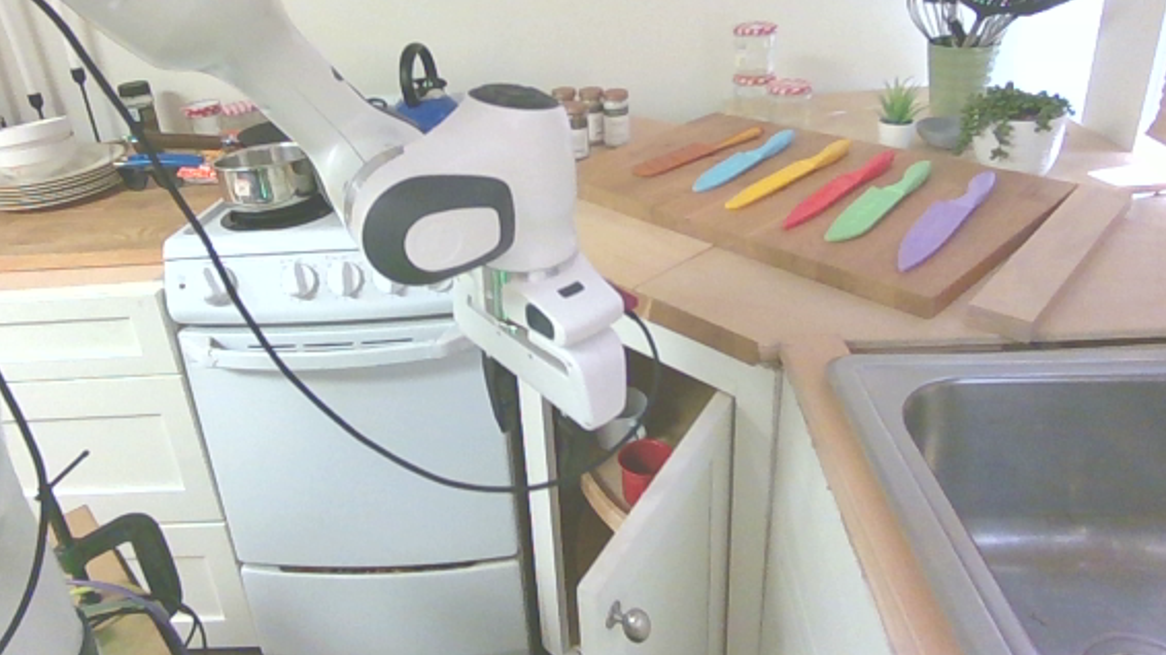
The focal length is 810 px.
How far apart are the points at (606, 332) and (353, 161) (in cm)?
23.4
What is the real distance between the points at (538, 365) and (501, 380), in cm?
9.5
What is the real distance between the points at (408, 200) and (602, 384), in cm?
21.0
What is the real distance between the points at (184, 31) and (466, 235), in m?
0.222
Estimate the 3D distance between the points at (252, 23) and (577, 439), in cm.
42.9
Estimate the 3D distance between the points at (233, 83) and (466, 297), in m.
0.282
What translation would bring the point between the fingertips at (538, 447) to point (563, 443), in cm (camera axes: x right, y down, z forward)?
2.0, -2.1, -6.4
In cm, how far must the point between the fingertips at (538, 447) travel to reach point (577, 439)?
7.2
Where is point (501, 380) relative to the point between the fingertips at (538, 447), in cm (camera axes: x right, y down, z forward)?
-3.5, -6.4, -0.3
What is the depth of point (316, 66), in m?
0.601
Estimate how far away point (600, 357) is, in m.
0.619
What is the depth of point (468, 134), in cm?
57.4
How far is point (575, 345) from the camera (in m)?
0.614
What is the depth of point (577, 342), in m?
0.615
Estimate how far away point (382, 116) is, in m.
0.649
